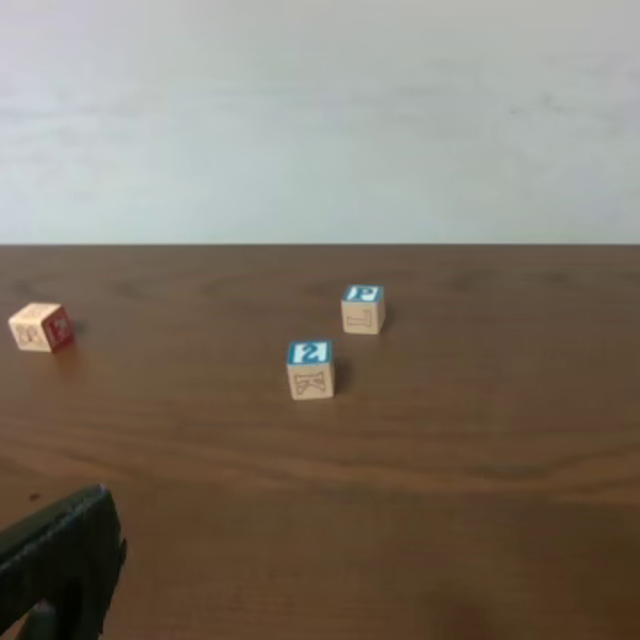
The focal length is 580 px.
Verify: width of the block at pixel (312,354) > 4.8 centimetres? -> no
